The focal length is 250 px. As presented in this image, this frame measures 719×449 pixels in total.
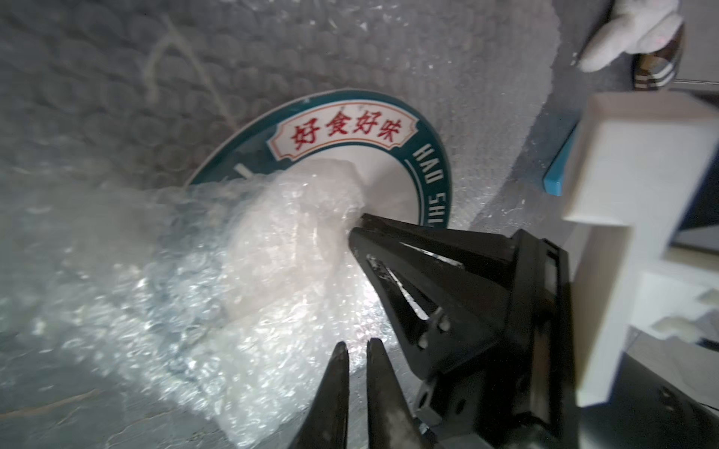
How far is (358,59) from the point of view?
0.120 m

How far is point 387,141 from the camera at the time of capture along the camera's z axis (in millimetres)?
136

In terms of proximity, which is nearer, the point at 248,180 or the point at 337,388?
the point at 337,388

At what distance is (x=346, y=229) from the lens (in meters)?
0.144

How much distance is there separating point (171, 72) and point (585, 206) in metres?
0.138

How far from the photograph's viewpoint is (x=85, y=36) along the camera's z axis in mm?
71

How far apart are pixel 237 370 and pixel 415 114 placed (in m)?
0.160

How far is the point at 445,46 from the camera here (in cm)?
14.6

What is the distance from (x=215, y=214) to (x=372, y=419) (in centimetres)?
8.4

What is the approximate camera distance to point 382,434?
6.1cm

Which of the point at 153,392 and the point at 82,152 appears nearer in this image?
the point at 82,152

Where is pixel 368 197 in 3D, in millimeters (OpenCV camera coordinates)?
(6, -11, 149)

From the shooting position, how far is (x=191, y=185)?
0.091 m

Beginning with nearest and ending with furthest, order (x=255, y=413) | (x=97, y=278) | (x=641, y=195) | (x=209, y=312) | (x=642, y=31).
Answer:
(x=641, y=195) < (x=97, y=278) < (x=209, y=312) < (x=255, y=413) < (x=642, y=31)

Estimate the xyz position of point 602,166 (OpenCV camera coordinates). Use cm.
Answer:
(6.7, -1.3, 6.9)

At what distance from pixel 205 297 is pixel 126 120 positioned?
7.0 centimetres

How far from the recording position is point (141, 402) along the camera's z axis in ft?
0.416

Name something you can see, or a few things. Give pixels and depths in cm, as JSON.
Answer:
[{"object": "bubble wrap", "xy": [233, 272], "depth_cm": 11.3}, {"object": "plate", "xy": [389, 186], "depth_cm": 15.6}]
